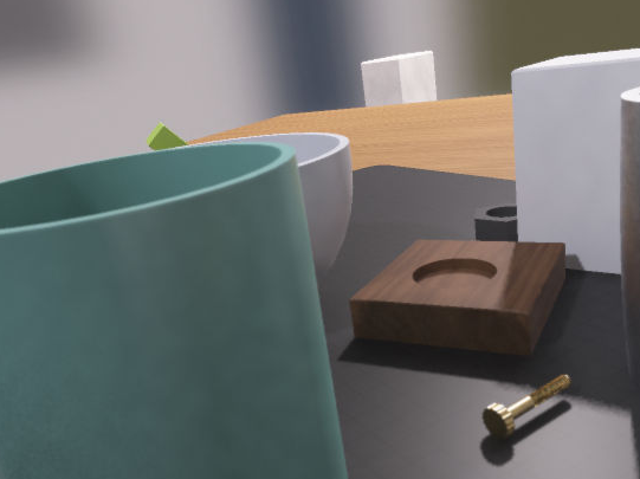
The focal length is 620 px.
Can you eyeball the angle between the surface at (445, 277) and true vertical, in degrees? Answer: 90
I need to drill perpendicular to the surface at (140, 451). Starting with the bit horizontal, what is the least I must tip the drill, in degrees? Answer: 0
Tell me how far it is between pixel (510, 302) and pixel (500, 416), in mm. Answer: 60
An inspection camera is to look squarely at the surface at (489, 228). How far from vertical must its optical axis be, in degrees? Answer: 90
